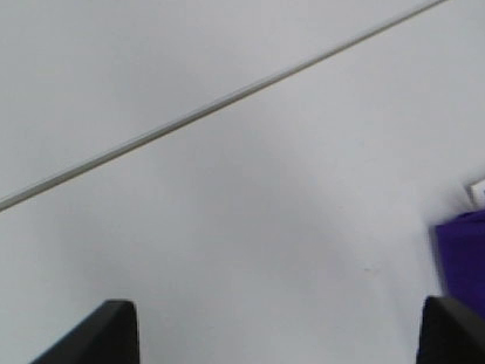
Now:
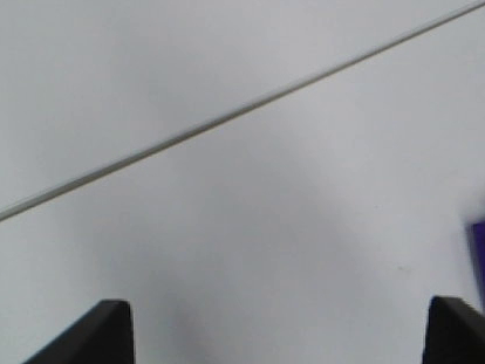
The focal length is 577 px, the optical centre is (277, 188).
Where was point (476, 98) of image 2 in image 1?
[439, 95]
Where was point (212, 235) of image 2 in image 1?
[172, 243]
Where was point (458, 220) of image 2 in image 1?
[421, 221]
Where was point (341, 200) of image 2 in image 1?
[304, 203]
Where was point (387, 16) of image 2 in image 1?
[348, 13]
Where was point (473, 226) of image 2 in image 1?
[436, 227]
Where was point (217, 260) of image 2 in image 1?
[177, 268]
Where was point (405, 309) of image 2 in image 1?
[370, 312]
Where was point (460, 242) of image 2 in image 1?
[423, 244]
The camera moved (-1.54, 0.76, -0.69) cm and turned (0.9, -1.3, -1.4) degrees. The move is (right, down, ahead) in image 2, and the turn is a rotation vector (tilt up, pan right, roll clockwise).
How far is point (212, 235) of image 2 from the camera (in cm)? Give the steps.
Same point in image 1: (172, 243)
Lens distortion: small
Without the rotation = (172, 243) rotated by (-0.9, 1.3, 1.4) degrees = (184, 250)
Disparity in x = 184 - 212 = -28 px
Pixels from centre = 184 - 277 = -93 px
Depth = (focal length × move right - pixels from centre × move ahead) / disparity = (577 × (-1.54) - (-93) × (-0.69)) / (-28) = (-888.58 - 64.17) / (-28) = -952.75 / (-28) = 34.0 cm
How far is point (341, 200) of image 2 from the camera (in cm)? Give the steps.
Same point in image 1: (304, 203)
Lens distortion: small
Without the rotation = (304, 203) rotated by (-0.9, 1.3, 1.4) degrees = (317, 213)
Disparity in x = 317 - 341 = -24 px
Pixels from centre = 317 - 277 = 40 px
Depth = (focal length × move right - pixels from centre × move ahead) / disparity = (577 × (-1.54) - 40 × (-0.69)) / (-24) = (-888.58 - (-27.6)) / (-24) = -860.98 / (-24) = 35.9 cm
